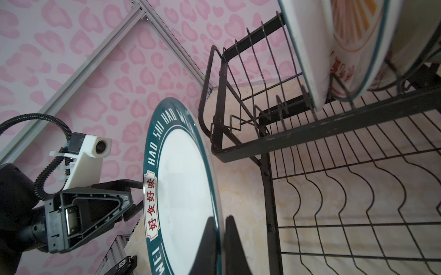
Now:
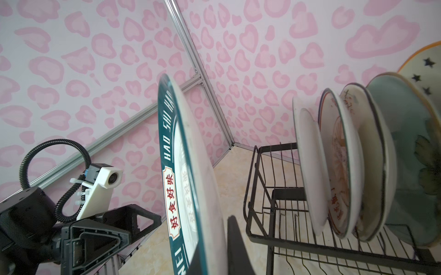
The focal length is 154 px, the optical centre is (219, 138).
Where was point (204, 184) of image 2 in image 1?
moved
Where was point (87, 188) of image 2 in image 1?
moved
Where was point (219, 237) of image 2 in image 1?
moved
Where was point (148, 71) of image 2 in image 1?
[64, 15]
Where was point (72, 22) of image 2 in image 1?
out of view
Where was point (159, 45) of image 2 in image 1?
out of view
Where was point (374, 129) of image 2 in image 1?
out of view
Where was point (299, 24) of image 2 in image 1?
out of view
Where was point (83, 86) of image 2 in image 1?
out of view
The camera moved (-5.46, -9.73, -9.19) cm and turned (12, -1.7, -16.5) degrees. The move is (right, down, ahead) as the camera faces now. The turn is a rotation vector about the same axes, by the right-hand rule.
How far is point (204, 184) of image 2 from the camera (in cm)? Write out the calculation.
Match in image 1: it moved, so can't triangulate
Depth ≈ 7.2 cm
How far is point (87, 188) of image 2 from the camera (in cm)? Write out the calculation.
Match in image 1: it moved, so can't triangulate
Depth ≈ 26.5 cm
